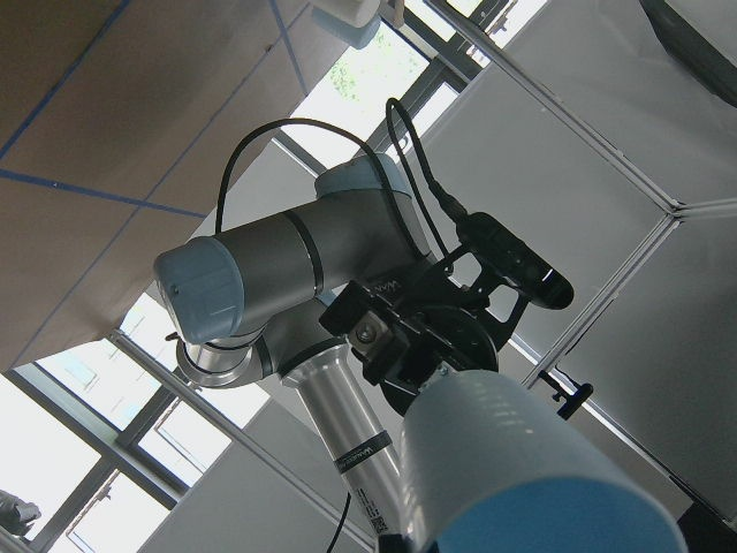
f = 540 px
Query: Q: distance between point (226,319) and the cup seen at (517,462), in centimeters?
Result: I'd say 31.7 cm.
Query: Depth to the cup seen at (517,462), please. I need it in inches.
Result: Depth: 5.8 in.
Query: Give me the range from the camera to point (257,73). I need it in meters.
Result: That's 0.977 m.
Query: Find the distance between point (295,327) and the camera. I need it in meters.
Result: 0.688 m.
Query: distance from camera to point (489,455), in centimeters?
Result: Roughly 15.3 cm.
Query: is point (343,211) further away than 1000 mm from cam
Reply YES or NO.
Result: NO
